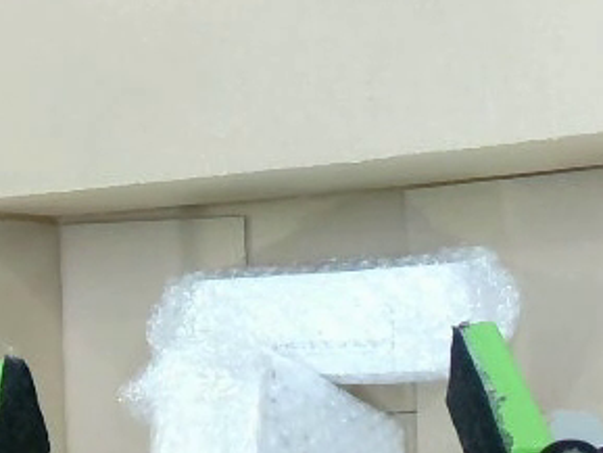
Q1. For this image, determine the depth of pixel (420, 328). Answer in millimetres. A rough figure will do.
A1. 329 mm

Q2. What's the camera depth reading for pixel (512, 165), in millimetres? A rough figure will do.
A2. 361 mm

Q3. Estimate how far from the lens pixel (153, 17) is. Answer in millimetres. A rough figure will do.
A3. 333 mm

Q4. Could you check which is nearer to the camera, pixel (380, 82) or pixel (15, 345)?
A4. pixel (380, 82)

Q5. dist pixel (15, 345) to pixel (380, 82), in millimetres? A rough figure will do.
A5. 258 mm

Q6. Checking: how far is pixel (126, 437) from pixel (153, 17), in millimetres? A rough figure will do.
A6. 256 mm

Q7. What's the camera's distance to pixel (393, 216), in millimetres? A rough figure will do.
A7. 410 mm

